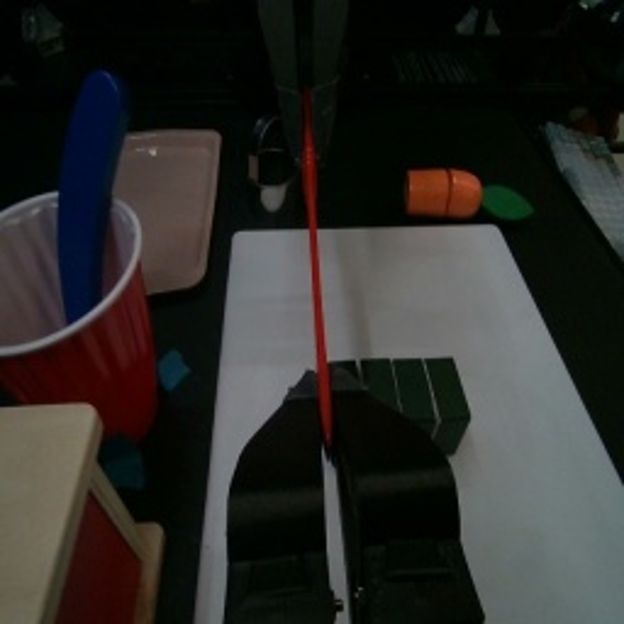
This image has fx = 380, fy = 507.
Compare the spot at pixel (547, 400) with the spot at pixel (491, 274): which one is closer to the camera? The spot at pixel (547, 400)
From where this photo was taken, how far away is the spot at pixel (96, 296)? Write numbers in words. Two hundred twenty-two millimetres
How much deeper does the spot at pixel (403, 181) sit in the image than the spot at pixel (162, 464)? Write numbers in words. Two hundred six millimetres
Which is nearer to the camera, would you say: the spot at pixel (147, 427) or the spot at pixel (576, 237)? The spot at pixel (147, 427)
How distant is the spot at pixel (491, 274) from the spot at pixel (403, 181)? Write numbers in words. One hundred forty-seven millimetres
